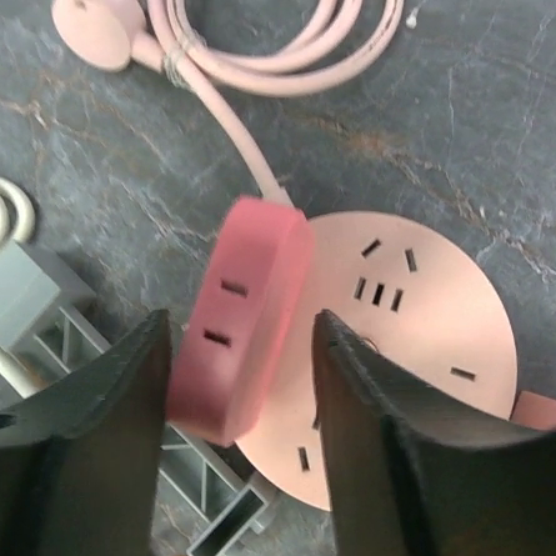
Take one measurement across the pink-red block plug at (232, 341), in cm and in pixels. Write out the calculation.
Physical size ≈ 6.3 cm
Endpoints: (202, 436), (277, 203)
Size in the image = √((277 - 202)² + (436 - 203)²) = 245 px
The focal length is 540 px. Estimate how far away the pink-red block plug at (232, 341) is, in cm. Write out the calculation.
Distance from the camera = focal length · physical size / size in the image = 540 · 6.3 / 245 = 13.9 cm
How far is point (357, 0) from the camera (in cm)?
21.4
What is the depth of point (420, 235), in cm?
18.2
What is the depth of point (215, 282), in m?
0.140
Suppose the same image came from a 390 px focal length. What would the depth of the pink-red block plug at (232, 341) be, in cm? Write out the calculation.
Distance from the camera = focal length · physical size / size in the image = 390 · 6.3 / 245 = 10.0 cm
